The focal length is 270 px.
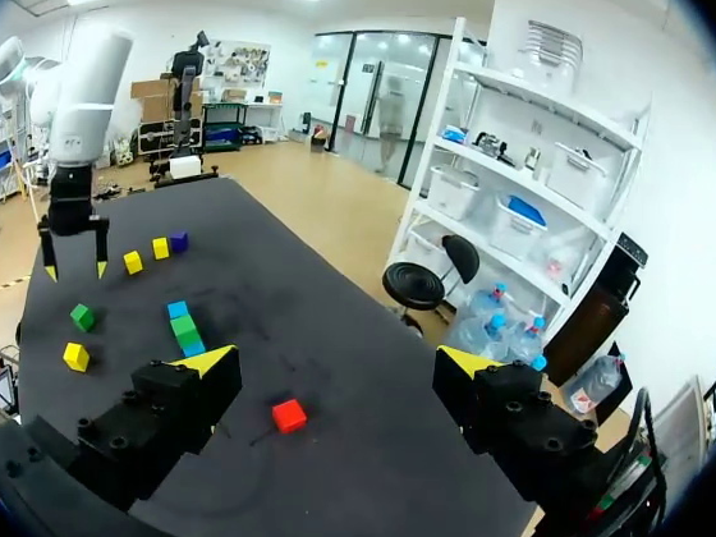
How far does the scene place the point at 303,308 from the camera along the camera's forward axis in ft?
1.497

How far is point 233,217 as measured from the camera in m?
0.635

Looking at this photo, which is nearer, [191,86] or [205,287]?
[205,287]

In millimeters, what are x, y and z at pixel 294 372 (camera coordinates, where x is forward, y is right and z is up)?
(354, -88, -148)

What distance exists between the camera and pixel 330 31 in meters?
3.064

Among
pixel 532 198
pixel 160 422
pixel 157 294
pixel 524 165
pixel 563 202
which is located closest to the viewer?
pixel 160 422

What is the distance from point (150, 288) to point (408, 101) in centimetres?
343.6

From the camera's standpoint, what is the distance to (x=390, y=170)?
11.365 feet

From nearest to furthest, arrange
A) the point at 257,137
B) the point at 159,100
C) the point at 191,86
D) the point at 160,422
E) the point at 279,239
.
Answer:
the point at 160,422 < the point at 279,239 < the point at 191,86 < the point at 159,100 < the point at 257,137

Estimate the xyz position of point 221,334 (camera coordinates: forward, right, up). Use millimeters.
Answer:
(367, -206, -103)

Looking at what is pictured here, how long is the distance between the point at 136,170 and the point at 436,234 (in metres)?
3.723

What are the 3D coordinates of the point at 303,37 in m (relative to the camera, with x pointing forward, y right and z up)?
(3.196, -0.862, 3.823)

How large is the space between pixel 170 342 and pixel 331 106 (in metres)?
4.231

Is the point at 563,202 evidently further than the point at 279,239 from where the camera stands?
Yes

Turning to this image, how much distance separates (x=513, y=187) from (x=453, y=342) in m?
1.063

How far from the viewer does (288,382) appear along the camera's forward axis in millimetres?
338

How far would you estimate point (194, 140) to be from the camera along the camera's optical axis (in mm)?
2964

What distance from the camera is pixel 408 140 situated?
3.105 metres

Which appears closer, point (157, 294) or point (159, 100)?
point (157, 294)

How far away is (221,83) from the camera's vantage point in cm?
299.5

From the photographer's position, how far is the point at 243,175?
8.891 ft

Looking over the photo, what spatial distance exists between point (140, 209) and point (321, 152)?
3.820 metres

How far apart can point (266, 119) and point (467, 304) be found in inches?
163.88
